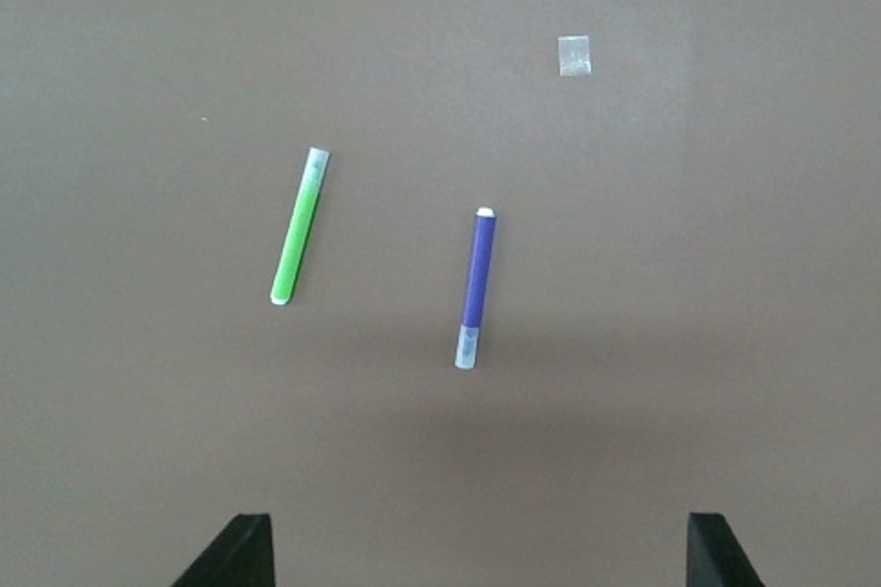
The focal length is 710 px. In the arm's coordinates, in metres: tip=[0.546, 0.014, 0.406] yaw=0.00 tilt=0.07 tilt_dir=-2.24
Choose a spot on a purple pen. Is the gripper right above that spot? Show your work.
Purple pen: pixel (474, 287)
Spot straight below the gripper: (537, 267)
Error right in the picture ≈ -0.051 m
Error up in the picture ≈ -0.014 m
Picture right, in the arm's axes = (cos(yaw), sin(yaw)) = (cos(0.00), sin(0.00)) = (1.000, 0.000)
Picture up, in the arm's axes = (-sin(yaw), cos(yaw)) = (0.000, 1.000)
Move = error right × picture right + error up × picture up = -0.051 × (1.000, 0.000) + (-0.014) × (0.000, 1.000) = (-0.051, -0.014) m
New position = tip + move = (0.546, 0.014) + (-0.051, -0.014) = (0.495, 0.000) m
Distance to move = √((-0.051)² + (-0.014)²) = 0.053 m
Lined up (within 0.02 m)? 0.053 ≥ 0.02, so no
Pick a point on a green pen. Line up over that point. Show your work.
Green pen: pixel (301, 227)
Spot straight below the gripper: (537, 267)
Error right in the picture ≈ -0.189 m
Error up in the picture ≈ 0.037 m
Picture right, in the arm's axes = (cos(yaw), sin(yaw)) = (cos(0.00), sin(0.00)) = (1.000, 0.000)
Picture up, in the arm's axes = (-sin(yaw), cos(yaw)) = (0.000, 1.000)
Move = error right × picture right + error up × picture up = -0.189 × (1.000, 0.000) + 0.037 × (0.000, 1.000) = (-0.189, 0.037) m
New position = tip + move = (0.546, 0.014) + (-0.189, 0.037) = (0.357, 0.051) m
Distance to move = √((-0.189)² + 0.037²) = 0.193 m
Lined up before moving (within 0.02 m)? 0.193 ≥ 0.02, so no
